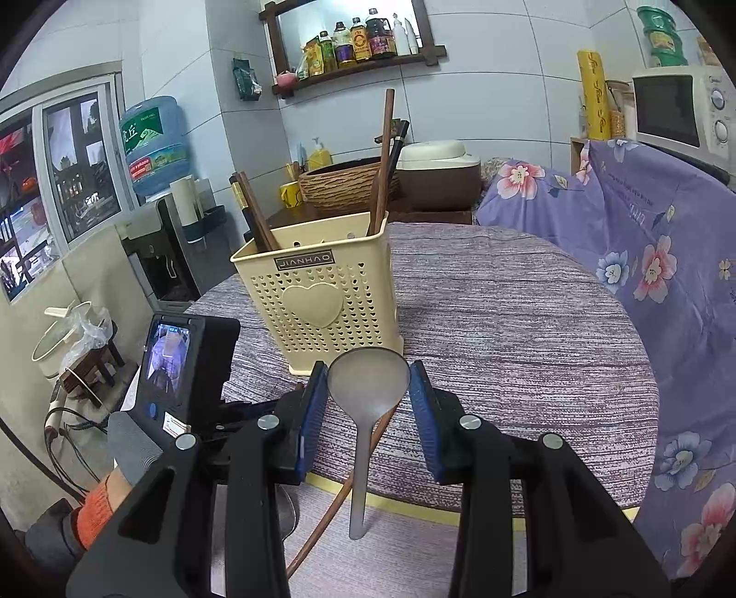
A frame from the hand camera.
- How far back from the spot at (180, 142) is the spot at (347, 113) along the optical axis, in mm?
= 237
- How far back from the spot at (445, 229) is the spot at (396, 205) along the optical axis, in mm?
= 241
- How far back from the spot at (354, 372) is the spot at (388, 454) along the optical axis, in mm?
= 93
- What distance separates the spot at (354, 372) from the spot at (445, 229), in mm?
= 538
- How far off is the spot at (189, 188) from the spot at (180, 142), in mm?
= 270
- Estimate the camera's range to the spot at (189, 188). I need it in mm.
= 764
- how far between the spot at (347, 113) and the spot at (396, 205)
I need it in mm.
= 579
